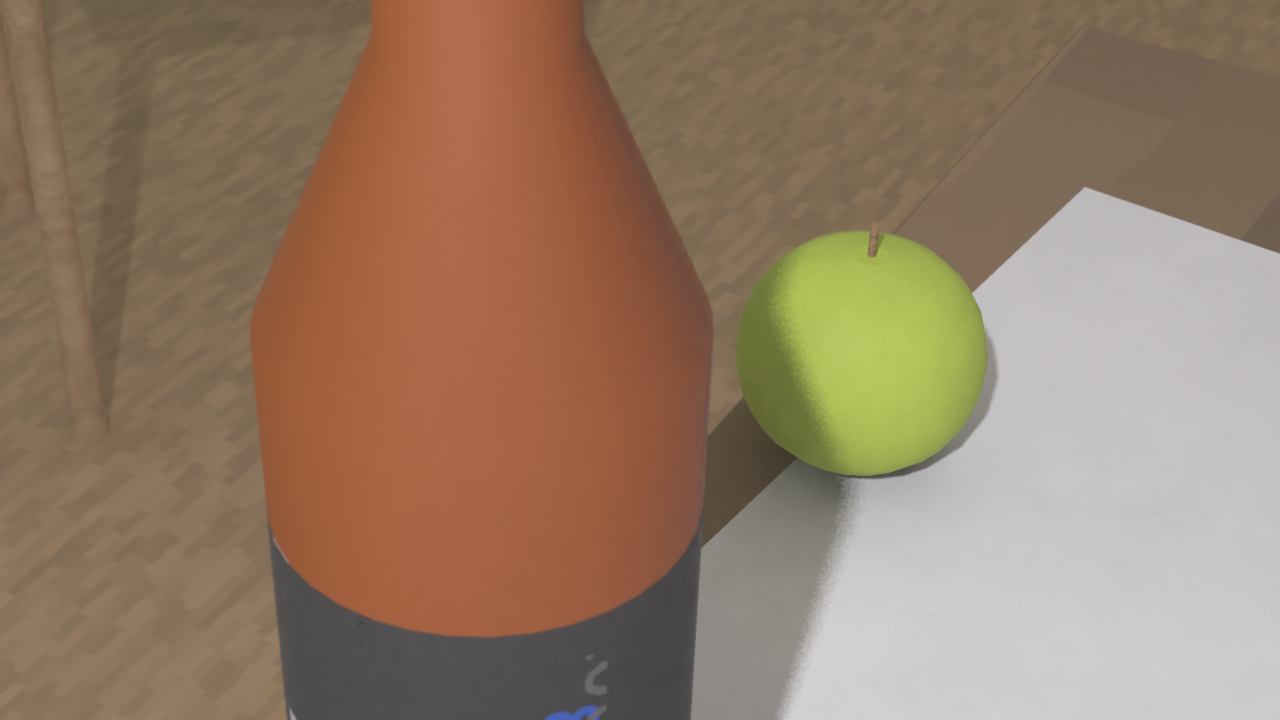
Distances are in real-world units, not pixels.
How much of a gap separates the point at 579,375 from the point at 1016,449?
1.096ft

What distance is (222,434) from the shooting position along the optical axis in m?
1.70

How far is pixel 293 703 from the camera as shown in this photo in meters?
0.36

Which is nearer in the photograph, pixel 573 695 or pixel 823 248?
pixel 573 695

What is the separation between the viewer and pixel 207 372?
1769 millimetres

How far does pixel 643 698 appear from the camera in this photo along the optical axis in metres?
0.35

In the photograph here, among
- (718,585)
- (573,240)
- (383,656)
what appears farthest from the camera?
(718,585)

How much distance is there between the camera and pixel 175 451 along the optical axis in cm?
167.8

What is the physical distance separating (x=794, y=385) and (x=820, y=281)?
3.0 cm

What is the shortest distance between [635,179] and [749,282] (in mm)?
1600

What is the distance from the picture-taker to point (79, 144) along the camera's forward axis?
2.08 m

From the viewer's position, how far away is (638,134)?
7.005ft

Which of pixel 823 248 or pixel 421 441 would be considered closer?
pixel 421 441

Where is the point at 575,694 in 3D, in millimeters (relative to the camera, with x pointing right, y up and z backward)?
(-11, -55, -339)

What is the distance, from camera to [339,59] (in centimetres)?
225.4

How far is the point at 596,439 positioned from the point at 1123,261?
0.43 m

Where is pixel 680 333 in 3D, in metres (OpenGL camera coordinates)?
(0.006, 0.004, -0.321)

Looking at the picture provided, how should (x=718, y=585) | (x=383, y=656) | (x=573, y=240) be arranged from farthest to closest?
(x=718, y=585), (x=383, y=656), (x=573, y=240)

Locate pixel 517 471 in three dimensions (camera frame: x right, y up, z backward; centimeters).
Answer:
(-1.8, -1.7, -30.8)

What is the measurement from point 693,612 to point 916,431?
222 mm

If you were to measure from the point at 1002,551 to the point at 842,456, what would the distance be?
0.05 metres

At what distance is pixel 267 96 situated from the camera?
7.150ft
